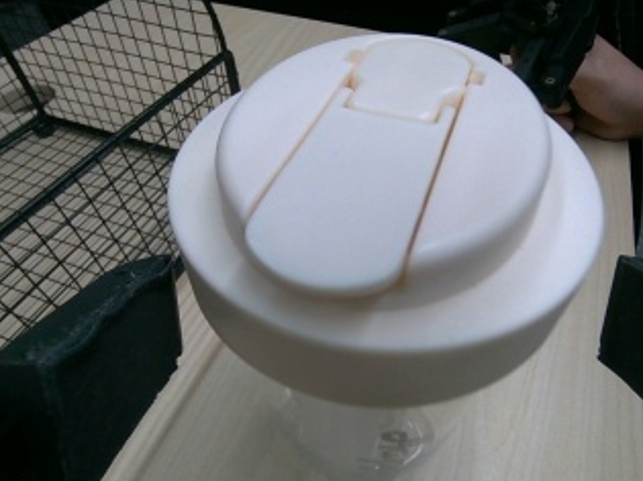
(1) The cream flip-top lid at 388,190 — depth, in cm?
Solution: 6.2 centimeters
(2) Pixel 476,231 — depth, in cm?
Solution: 6.5 centimeters
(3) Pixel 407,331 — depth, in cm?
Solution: 6.4 centimeters
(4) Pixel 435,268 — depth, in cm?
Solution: 5.8 centimeters
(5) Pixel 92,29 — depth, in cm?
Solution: 52.7 centimeters
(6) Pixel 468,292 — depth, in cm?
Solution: 6.8 centimeters
